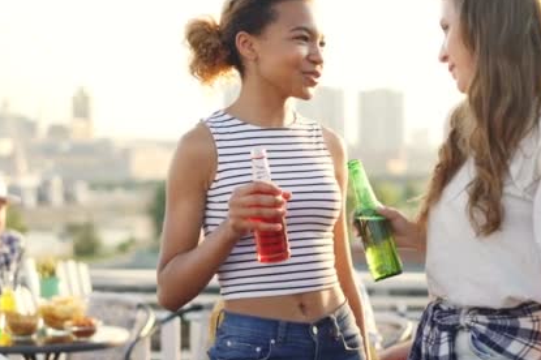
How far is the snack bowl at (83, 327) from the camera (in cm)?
500.0
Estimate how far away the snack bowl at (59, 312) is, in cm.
497.7
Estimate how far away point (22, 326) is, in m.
4.871
